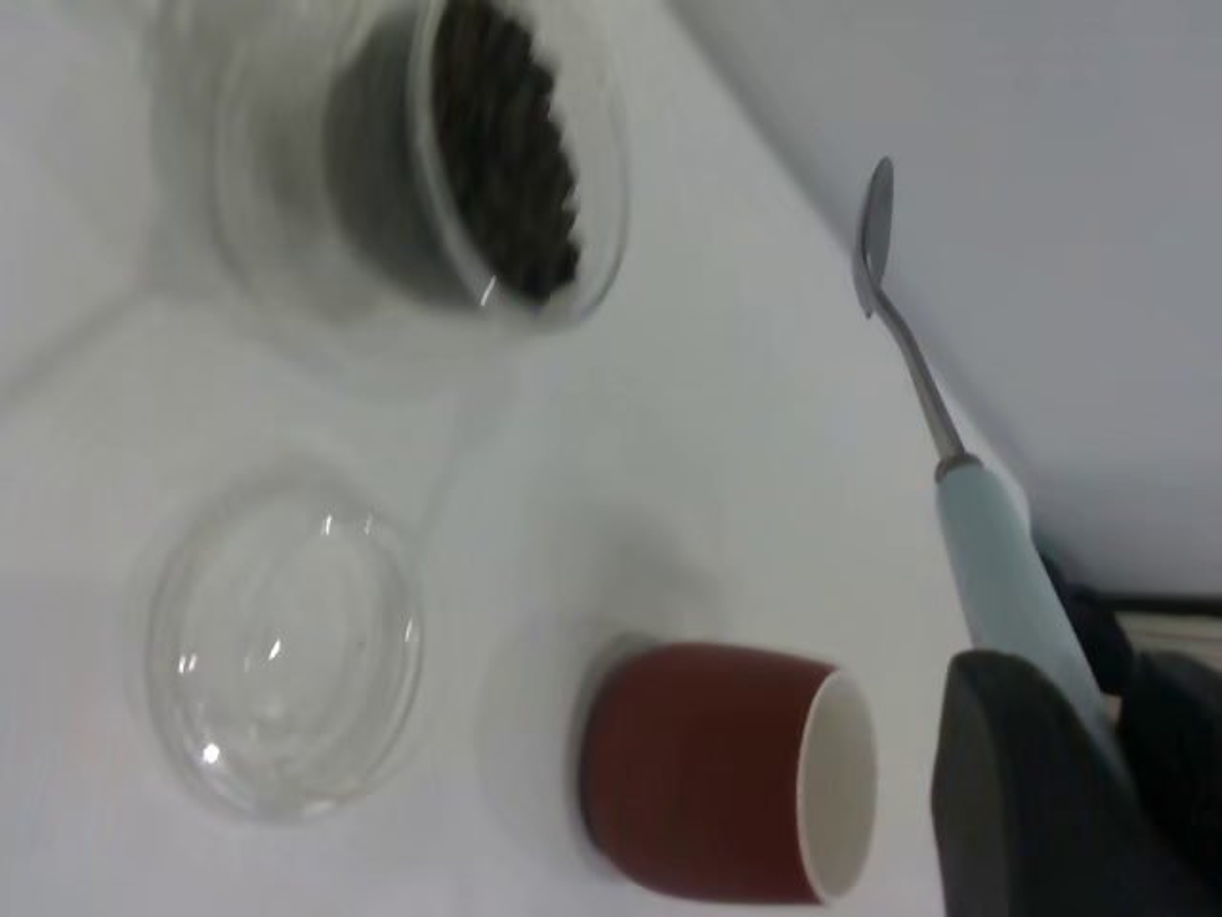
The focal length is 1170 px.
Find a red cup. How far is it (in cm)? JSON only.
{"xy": [728, 759], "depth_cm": 40.4}
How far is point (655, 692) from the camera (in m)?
0.429
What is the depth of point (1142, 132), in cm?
57.0
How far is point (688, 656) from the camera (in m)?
0.439
